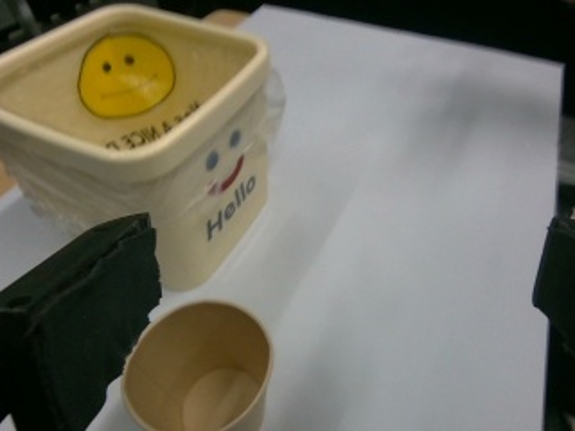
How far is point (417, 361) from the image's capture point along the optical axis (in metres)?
0.275

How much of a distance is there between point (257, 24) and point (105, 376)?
27.03 inches

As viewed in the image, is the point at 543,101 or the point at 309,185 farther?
the point at 543,101

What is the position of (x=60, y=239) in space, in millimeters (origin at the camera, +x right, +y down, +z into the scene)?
(-204, 22, 361)

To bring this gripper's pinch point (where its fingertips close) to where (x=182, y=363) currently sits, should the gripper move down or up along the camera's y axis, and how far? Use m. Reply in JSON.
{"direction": "down", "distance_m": 0.086}

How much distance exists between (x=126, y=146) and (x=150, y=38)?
0.100m

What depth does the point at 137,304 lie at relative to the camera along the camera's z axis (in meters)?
0.082

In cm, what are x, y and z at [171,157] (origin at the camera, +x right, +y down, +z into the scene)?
(-6.4, -3.3, 22.1)

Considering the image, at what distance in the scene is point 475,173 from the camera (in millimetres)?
406

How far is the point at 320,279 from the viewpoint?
32.5 cm

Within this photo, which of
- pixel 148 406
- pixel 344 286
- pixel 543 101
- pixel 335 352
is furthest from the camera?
pixel 543 101

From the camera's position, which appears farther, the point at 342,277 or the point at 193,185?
the point at 342,277

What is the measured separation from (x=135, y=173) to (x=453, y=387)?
247 mm

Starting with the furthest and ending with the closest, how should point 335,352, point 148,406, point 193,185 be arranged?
point 335,352, point 193,185, point 148,406

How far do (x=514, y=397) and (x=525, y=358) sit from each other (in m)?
0.033

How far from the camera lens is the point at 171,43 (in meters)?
0.337

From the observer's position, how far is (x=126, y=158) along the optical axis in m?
0.208

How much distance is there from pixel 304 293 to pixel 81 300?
0.260 meters

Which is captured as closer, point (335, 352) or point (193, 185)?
point (193, 185)

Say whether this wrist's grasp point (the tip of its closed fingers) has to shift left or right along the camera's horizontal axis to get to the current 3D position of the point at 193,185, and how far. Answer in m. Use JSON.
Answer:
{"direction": "left", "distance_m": 0.076}

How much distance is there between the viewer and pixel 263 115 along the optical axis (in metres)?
0.300

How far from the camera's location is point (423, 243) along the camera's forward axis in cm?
34.7

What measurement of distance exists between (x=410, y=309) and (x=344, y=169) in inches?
6.70

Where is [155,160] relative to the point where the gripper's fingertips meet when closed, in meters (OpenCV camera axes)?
(-0.087, -0.037, 0.102)

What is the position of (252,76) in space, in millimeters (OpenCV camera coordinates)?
(-24, -95, 268)

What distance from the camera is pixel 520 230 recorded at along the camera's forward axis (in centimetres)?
35.3

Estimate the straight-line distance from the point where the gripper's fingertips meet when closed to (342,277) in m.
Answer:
0.220
